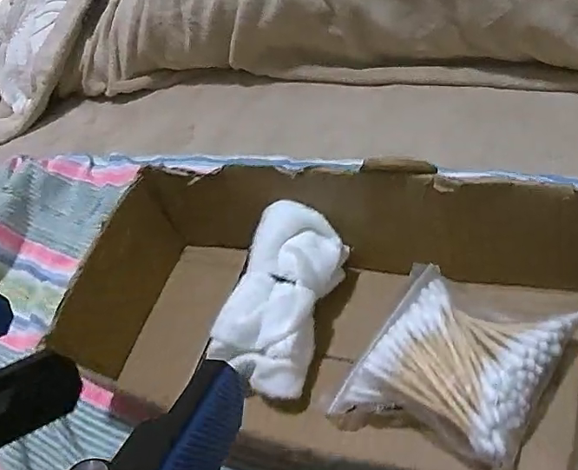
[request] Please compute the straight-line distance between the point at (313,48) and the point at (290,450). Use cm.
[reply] Best guess: 38.4 centimetres.
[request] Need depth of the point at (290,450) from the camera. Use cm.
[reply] It's about 17.2 centimetres away.
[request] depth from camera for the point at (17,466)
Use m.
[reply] Maybe 0.272 metres.
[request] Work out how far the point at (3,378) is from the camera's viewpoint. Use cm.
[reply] It's roughly 12.3 centimetres from the lens.
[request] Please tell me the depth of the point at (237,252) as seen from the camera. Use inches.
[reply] That's 12.8 inches.
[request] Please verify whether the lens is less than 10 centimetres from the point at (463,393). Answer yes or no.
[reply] no
